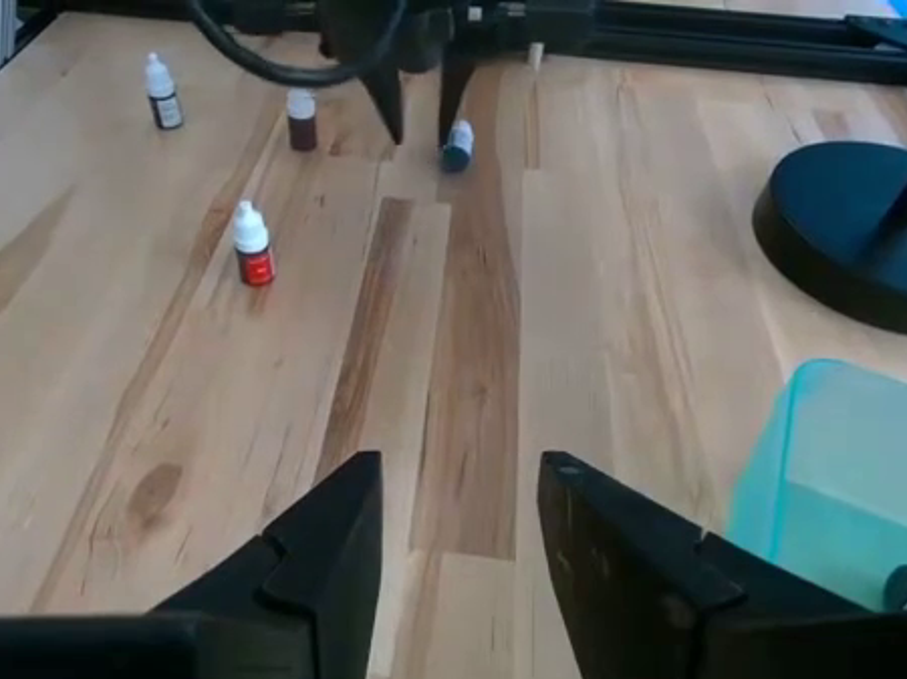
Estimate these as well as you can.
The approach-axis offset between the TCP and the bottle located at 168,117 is 38cm.
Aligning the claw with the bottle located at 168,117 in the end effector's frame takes 17cm to the left and 6cm up.
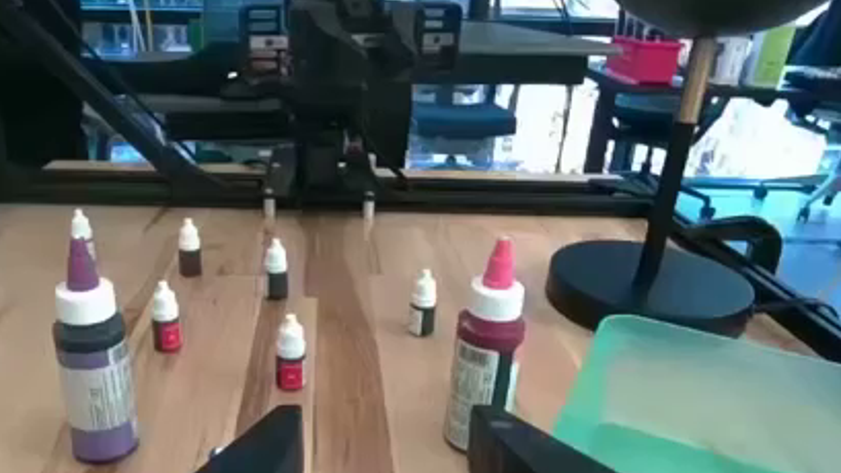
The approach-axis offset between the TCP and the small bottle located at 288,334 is 28cm.
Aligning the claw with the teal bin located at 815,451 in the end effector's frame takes 24cm to the right and 13cm down.
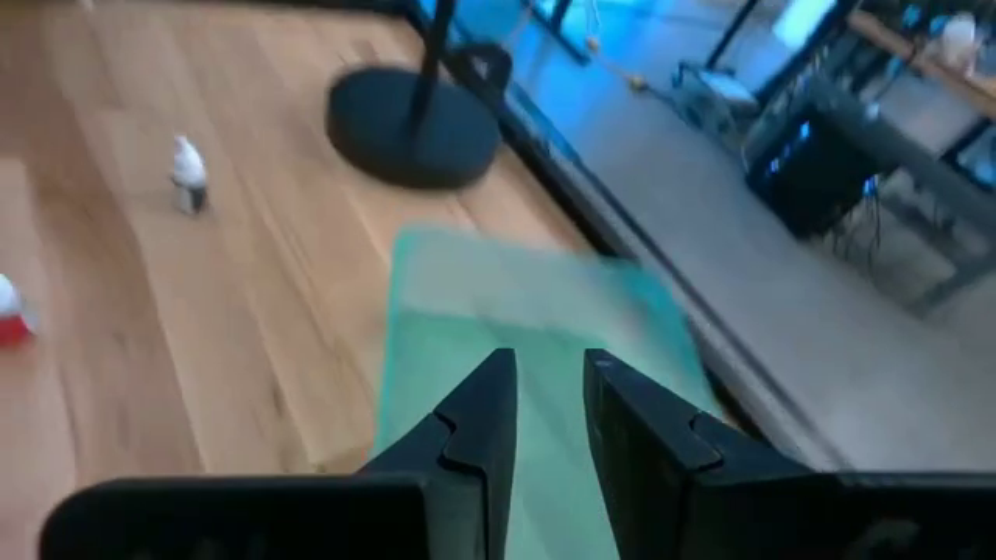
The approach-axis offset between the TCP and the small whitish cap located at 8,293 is 11cm.
